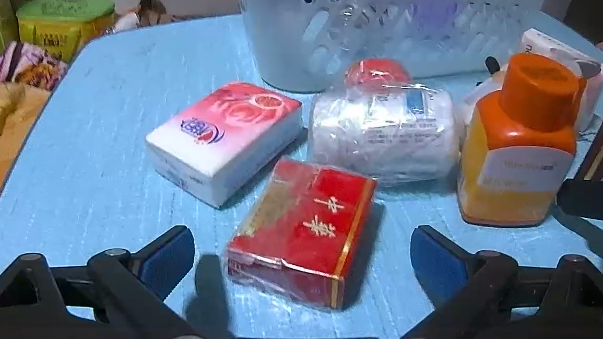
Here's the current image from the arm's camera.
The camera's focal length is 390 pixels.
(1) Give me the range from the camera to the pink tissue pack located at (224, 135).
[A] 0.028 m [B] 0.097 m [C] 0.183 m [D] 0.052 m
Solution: C
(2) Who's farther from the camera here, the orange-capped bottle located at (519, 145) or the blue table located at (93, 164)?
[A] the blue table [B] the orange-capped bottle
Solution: A
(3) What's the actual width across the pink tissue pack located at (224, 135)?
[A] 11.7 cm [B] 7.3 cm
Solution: B
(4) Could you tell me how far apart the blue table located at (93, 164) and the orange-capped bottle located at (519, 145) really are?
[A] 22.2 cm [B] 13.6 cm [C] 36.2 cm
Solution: A
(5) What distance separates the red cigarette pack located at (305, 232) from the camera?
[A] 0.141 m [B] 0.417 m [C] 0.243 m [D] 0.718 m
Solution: A
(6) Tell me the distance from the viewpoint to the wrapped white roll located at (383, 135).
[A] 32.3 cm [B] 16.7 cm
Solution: B
